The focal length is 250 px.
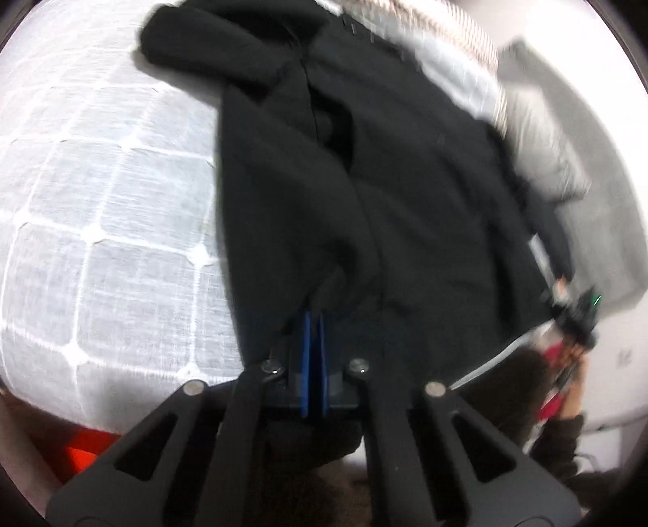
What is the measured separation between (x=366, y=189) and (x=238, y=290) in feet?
0.382

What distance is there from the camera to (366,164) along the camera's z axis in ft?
0.590

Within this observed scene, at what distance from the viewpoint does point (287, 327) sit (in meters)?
0.126

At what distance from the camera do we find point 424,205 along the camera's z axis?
192mm

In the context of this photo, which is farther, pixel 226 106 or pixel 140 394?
pixel 226 106

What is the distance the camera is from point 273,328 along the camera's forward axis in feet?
0.410

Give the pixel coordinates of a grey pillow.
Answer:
[543,161]

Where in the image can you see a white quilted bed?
(100, 202)

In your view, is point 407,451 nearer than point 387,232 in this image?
Yes

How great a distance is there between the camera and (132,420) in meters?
0.080

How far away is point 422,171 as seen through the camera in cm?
19.3

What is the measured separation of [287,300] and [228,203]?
2.67 inches

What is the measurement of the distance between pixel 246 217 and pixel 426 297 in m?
0.134

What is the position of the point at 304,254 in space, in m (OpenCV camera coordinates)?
(-0.011, -0.005, 0.139)

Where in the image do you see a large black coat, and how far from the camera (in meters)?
(385, 182), 0.185 meters

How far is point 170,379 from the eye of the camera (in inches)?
3.91

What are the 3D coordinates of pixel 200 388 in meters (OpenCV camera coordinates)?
(-0.040, 0.041, 0.067)

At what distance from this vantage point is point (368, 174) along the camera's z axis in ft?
0.594

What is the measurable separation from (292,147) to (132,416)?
0.629 feet

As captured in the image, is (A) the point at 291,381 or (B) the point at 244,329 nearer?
(A) the point at 291,381
